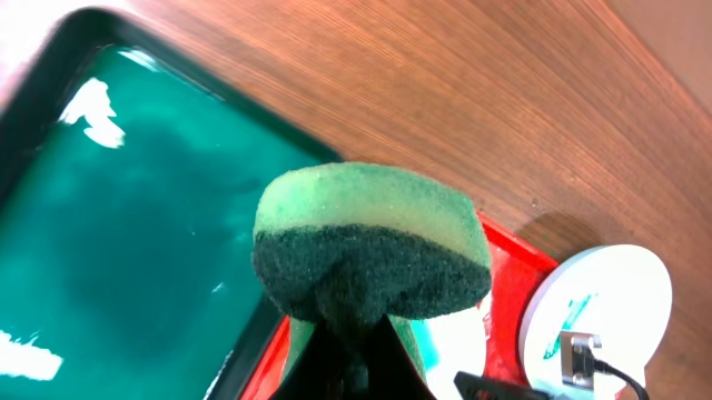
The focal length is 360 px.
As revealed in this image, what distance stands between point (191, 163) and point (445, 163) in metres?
0.207

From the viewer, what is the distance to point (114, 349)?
24.7cm

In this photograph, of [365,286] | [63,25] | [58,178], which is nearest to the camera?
[365,286]

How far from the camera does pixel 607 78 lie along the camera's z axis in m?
0.376

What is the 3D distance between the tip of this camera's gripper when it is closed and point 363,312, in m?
0.019

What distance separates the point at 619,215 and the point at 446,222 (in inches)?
16.92

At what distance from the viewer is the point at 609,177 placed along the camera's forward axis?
0.394 meters

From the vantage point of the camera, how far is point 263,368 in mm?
274

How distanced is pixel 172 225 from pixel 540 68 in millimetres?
351

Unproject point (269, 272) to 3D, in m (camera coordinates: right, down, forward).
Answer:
(-0.019, 0.015, 0.077)

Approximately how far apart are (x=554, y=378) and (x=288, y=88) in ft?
1.310

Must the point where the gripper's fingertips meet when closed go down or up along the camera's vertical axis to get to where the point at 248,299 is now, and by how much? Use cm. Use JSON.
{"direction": "down", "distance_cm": 4.1}

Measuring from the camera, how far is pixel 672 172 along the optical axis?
42.8 cm

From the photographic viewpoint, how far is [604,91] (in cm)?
37.7

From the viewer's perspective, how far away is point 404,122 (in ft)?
1.000

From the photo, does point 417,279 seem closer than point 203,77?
Yes

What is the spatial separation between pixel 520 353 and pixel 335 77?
1.067ft

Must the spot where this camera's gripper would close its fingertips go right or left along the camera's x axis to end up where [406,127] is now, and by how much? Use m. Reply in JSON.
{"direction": "right", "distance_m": 0.043}

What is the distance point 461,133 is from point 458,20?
9.7 cm

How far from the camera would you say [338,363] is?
0.233 ft

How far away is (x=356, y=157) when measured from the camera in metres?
0.294

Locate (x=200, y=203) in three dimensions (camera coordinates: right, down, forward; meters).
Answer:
(-0.111, 0.002, 0.256)

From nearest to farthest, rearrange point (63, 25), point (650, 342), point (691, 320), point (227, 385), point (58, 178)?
1. point (63, 25)
2. point (58, 178)
3. point (227, 385)
4. point (650, 342)
5. point (691, 320)

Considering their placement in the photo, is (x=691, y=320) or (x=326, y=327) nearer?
(x=326, y=327)

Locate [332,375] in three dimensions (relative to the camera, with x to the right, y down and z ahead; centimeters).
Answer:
(-0.4, 3.1, 6.4)

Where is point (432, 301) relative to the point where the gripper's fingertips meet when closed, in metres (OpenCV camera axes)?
(0.019, -0.009, -0.009)

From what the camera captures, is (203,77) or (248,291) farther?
(248,291)
